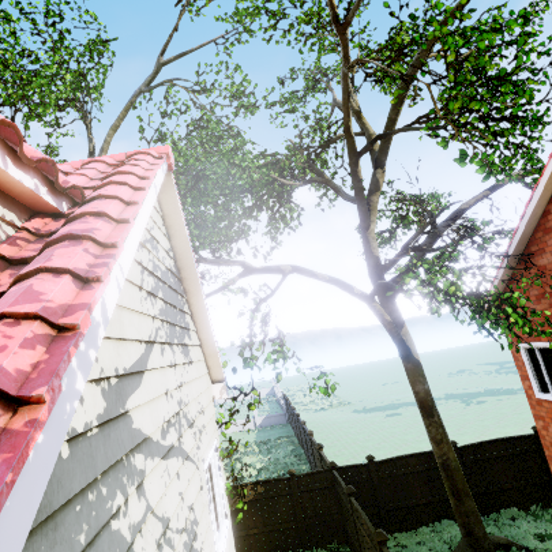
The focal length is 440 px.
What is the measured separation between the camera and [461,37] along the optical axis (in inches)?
550

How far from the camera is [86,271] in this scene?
215cm

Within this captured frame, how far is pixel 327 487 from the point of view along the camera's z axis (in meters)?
17.0

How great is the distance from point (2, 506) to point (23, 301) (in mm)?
901

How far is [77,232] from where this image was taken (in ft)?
8.07

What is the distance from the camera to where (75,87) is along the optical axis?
1732 cm

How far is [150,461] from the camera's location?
360 centimetres

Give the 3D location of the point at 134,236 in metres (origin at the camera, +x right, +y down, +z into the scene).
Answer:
(-1.00, -0.29, 2.95)

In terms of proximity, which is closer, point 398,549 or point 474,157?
point 474,157

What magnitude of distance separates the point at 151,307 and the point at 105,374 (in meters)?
1.72

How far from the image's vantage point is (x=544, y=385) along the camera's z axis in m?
13.1

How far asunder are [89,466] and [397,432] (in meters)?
32.5

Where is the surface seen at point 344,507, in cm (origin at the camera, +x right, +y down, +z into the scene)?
(211, 755, 1588)

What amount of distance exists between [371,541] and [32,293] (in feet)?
40.6

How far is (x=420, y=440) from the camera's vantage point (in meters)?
29.1

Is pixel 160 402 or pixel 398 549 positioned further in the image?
pixel 398 549

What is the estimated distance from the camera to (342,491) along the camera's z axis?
1543 cm

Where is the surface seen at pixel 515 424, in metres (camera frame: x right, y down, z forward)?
(14.26, 8.70, 29.43)

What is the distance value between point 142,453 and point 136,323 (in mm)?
1005

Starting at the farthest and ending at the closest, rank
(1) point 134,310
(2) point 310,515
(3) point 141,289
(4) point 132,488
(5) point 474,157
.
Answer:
(2) point 310,515
(5) point 474,157
(3) point 141,289
(1) point 134,310
(4) point 132,488

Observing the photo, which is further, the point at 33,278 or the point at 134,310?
the point at 134,310

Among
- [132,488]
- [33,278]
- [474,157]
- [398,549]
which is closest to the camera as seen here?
[33,278]

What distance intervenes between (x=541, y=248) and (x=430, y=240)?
331 cm
